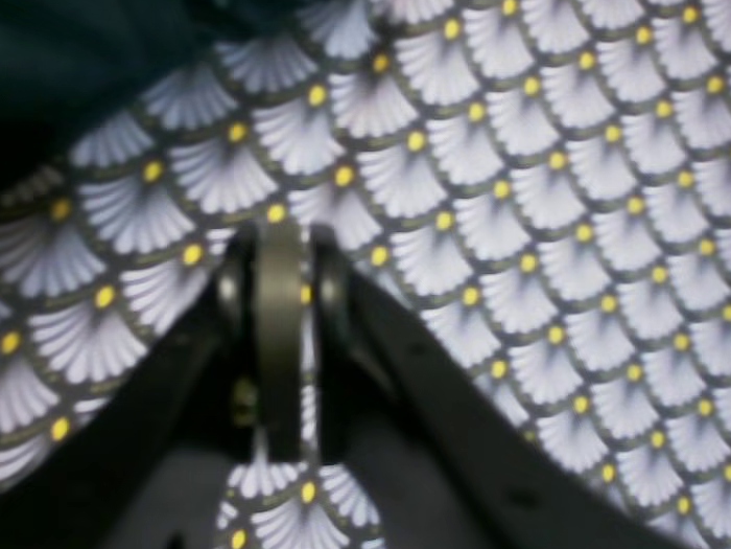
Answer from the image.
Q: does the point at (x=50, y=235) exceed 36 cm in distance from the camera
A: No
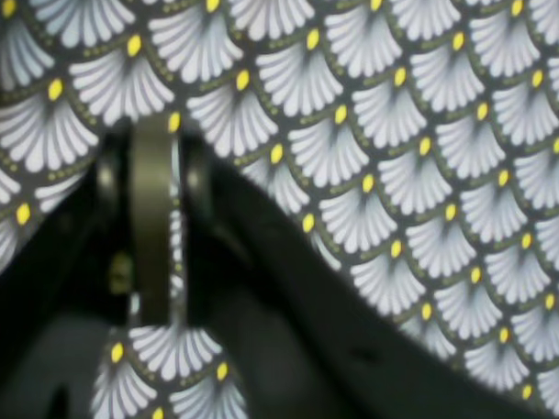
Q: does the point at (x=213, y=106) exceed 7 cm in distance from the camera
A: Yes
